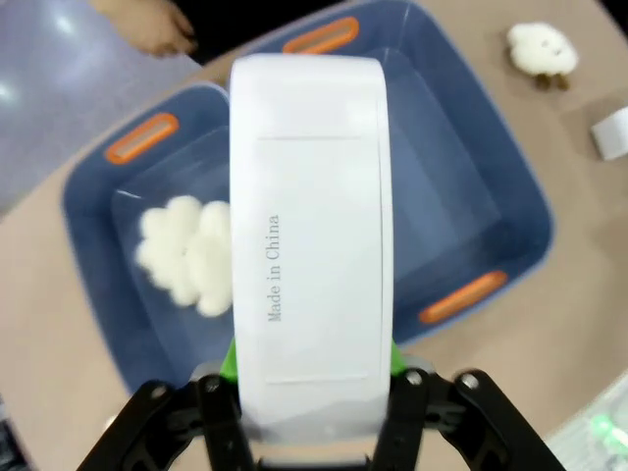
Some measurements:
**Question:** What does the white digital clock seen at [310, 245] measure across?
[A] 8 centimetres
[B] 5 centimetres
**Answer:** B

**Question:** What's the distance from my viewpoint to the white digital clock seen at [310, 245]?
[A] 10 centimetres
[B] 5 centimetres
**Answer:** A

